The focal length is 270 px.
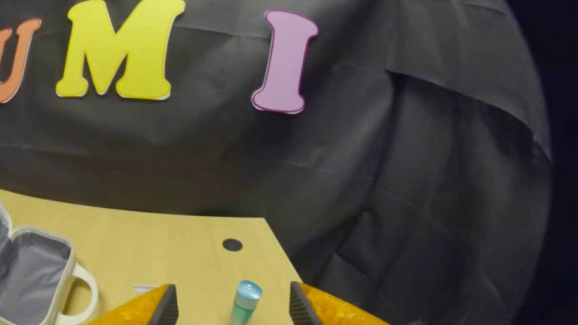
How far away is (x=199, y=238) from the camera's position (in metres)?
0.70

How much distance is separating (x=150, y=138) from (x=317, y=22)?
65.3cm

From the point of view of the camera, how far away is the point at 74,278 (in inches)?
13.52

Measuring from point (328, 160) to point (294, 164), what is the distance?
5.75 inches

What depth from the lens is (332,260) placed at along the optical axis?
1.23m

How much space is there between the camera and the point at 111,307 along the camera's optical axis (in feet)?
1.13

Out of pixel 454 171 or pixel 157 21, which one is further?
pixel 454 171

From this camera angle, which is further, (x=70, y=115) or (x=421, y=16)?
(x=421, y=16)

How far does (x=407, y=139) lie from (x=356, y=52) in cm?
43.2

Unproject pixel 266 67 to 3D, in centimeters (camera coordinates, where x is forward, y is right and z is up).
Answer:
(68.8, -5.3, 30.2)

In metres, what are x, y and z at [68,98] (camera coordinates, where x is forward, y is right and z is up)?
(0.512, -0.601, 0.219)

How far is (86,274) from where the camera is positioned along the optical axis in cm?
36.0

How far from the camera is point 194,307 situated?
438 mm

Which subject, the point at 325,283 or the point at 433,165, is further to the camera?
the point at 325,283

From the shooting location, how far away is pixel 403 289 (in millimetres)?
957

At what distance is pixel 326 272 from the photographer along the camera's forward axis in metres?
1.23

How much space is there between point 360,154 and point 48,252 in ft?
3.54
